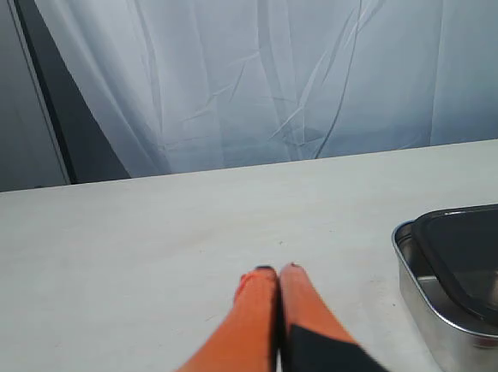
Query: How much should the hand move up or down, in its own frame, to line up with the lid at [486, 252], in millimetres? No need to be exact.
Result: Down: 126 mm.
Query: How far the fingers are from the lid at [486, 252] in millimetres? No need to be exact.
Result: 342 mm.
